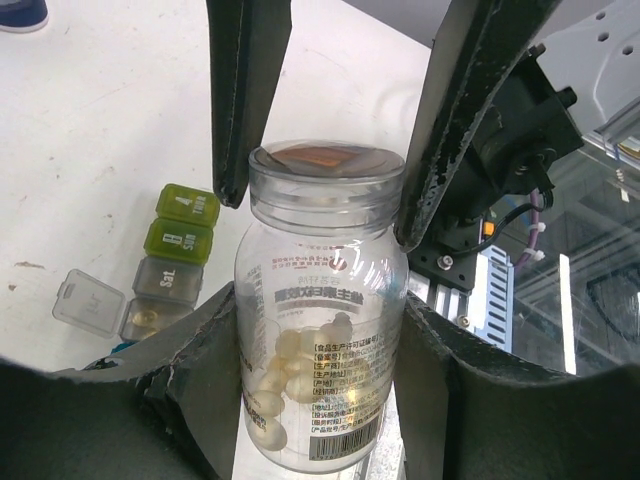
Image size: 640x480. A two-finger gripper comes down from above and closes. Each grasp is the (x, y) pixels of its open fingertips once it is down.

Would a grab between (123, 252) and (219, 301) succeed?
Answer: No

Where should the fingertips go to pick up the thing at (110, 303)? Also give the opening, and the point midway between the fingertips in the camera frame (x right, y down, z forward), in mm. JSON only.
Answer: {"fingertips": [[126, 235], [226, 274]], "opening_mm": 73, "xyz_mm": [-100, 8, 274]}

